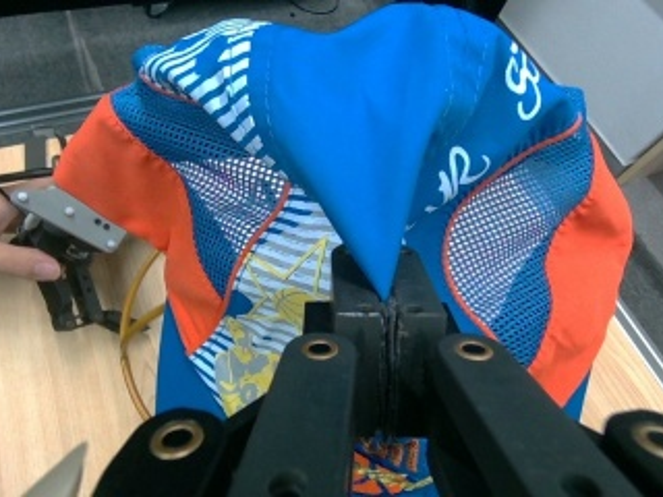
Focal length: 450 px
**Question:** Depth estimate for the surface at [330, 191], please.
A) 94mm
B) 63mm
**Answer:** A)

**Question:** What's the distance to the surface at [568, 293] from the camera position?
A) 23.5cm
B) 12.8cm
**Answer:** B)

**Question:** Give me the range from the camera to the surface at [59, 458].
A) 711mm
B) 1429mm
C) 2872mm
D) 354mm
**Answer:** D)

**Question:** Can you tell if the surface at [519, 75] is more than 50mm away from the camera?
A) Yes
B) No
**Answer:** A)

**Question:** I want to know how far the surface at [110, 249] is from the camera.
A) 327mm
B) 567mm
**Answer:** A)

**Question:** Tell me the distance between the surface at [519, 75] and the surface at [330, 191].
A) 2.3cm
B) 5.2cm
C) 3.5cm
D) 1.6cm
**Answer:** B)

